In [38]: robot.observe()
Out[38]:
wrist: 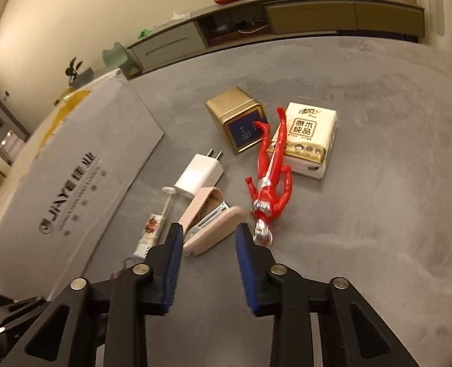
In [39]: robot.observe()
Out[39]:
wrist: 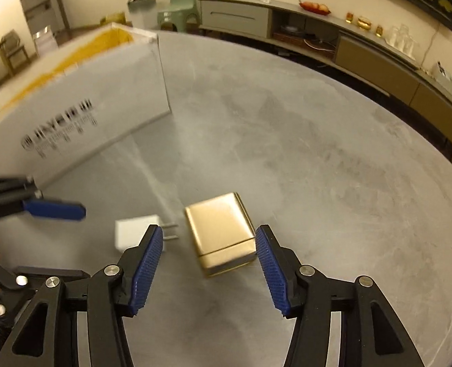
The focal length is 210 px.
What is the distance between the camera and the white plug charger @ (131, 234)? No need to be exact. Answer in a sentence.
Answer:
Its depth is about 179 mm.
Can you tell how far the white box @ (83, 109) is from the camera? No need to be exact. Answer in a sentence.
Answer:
That's 195 mm.
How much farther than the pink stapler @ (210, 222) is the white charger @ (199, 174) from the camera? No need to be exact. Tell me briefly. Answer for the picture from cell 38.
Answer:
Close to 34 mm.
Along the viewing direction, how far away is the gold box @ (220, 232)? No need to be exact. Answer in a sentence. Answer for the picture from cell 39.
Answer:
The camera is 151 mm from the gold box @ (220, 232).
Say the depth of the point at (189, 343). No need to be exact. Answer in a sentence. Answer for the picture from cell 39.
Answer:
The camera is 141 mm from the point at (189, 343).
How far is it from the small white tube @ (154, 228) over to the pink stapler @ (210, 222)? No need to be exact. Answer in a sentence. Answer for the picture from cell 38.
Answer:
The distance is about 64 mm.
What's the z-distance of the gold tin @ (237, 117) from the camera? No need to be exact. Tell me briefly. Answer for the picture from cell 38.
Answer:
Maybe 198 mm.
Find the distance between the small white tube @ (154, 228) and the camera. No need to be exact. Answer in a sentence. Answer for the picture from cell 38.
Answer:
It's roughly 198 mm from the lens.
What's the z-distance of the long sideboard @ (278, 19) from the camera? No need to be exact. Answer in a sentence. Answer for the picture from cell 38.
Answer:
The depth is 993 mm.
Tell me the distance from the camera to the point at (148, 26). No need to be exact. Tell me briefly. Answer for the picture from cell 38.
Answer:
Close to 1417 mm.
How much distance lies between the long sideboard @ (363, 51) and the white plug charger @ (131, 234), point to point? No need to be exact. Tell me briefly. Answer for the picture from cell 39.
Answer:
About 1405 mm apart.
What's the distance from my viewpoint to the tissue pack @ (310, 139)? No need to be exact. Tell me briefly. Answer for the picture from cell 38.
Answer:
Roughly 176 mm from the viewpoint.
